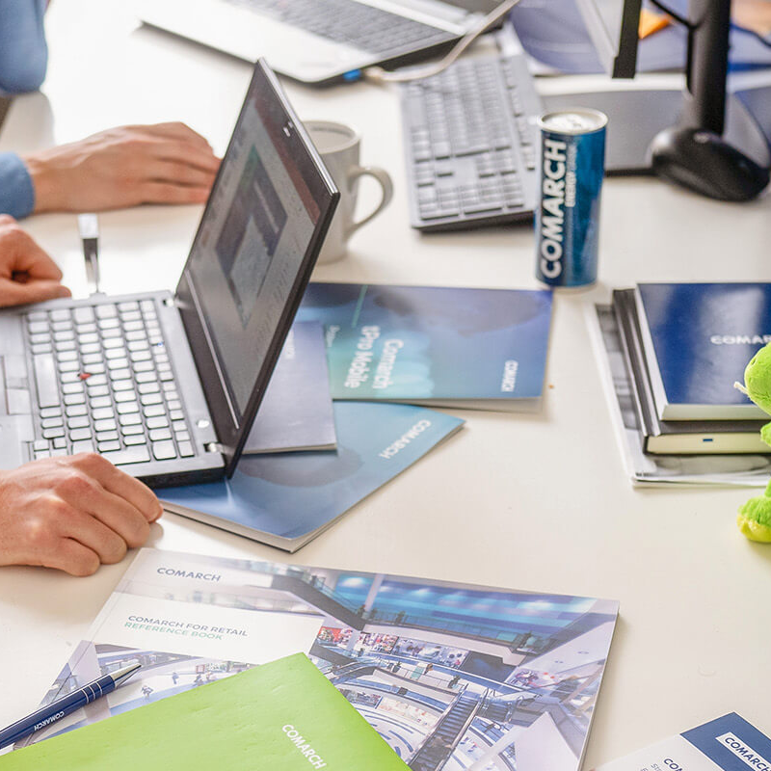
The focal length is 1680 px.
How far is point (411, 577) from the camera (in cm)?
100.7
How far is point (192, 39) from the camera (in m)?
1.870
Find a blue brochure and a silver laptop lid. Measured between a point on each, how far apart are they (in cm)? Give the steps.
Blue brochure: at (315, 476), depth ≈ 109.8 cm
Silver laptop lid: at (252, 255), depth ≈ 115.5 cm
Difference across the image ≈ 15.4 cm
Depth difference = 115.5 − 109.8 = 5.7 cm
Distance = √(difference across the image² + depth difference²) = √(15.4² + 5.7²) = 16.4 cm
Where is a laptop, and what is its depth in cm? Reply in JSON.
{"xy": [148, 339], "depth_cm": 125.8}
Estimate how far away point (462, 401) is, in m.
1.172
